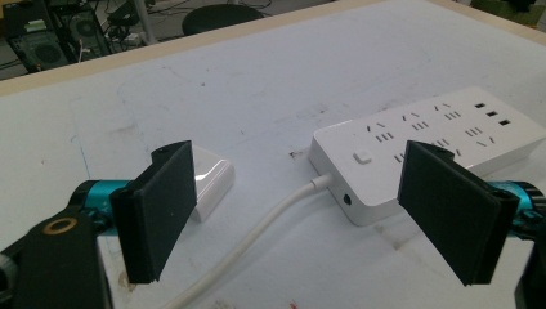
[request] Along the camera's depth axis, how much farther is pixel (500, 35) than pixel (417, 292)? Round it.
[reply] 28 cm
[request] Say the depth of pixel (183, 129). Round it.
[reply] 29 cm
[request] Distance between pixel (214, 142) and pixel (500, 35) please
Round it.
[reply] 52 cm
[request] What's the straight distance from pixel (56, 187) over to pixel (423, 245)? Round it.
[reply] 30 cm
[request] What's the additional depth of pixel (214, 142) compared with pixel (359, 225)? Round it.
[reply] 6 cm
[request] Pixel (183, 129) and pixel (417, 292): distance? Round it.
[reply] 25 cm
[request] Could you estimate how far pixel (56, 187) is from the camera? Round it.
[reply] 24 cm
